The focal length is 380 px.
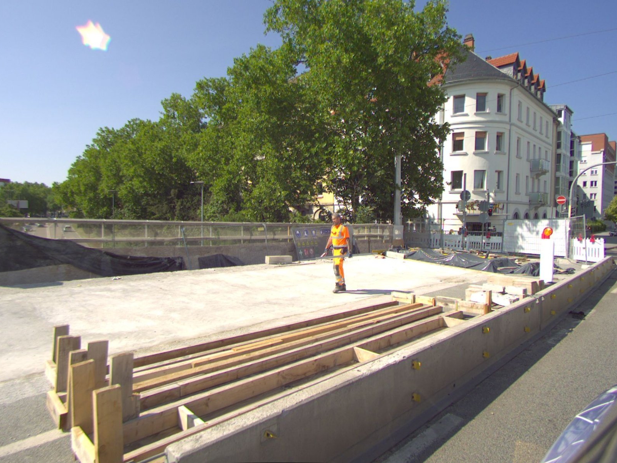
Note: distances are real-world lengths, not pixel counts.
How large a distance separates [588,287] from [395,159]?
15.6m

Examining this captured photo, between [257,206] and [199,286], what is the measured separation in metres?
17.5

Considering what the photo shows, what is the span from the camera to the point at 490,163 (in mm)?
35954

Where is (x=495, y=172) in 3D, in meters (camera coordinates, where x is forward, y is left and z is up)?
(36.07, -16.92, 5.15)

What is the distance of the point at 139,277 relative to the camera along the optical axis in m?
9.41

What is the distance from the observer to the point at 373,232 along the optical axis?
20.6m

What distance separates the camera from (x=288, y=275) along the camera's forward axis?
1092 centimetres

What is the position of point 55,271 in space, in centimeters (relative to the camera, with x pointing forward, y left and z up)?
(929, 643, -97)

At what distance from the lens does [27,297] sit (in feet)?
22.5

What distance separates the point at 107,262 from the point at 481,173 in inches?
1353

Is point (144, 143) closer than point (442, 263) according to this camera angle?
No

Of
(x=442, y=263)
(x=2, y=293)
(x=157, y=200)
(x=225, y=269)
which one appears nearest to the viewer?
(x=2, y=293)

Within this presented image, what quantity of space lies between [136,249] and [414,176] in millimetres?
17594

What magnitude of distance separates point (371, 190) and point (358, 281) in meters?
15.5

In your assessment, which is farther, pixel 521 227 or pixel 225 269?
pixel 521 227

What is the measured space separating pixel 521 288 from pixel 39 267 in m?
10.6

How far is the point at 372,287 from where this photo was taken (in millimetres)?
9866

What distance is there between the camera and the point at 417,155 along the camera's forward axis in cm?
2418

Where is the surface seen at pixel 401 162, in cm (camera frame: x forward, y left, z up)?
(2564, -605, 437)

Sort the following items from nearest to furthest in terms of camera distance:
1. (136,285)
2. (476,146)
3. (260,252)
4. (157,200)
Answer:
(136,285) < (260,252) < (476,146) < (157,200)

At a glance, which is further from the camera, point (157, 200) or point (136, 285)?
point (157, 200)

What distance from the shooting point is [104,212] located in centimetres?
6496

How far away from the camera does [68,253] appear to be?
369 inches
